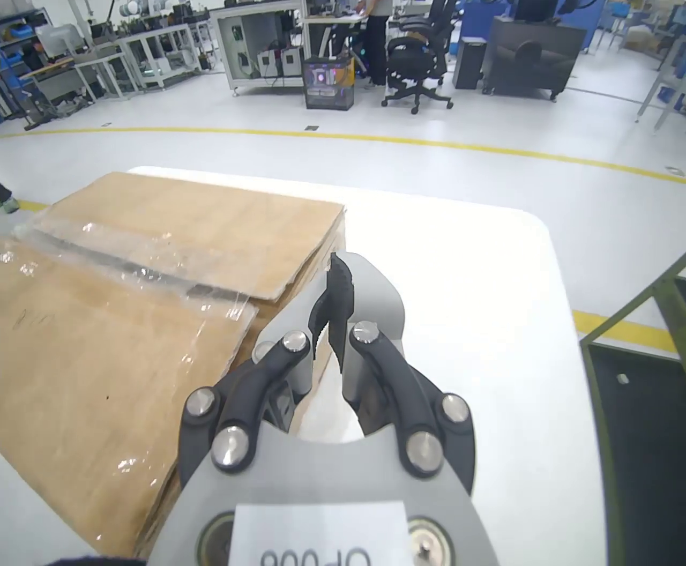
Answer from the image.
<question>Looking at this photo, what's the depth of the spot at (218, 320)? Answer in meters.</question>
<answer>That's 0.15 m.</answer>
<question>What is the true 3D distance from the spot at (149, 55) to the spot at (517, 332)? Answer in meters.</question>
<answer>My estimate is 5.37 m.</answer>
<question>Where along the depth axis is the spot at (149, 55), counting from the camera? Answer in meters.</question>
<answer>I'd estimate 3.49 m.</answer>
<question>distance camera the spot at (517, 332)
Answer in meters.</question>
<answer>Close to 0.30 m.</answer>
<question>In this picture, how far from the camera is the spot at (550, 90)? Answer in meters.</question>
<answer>Its depth is about 2.47 m.</answer>
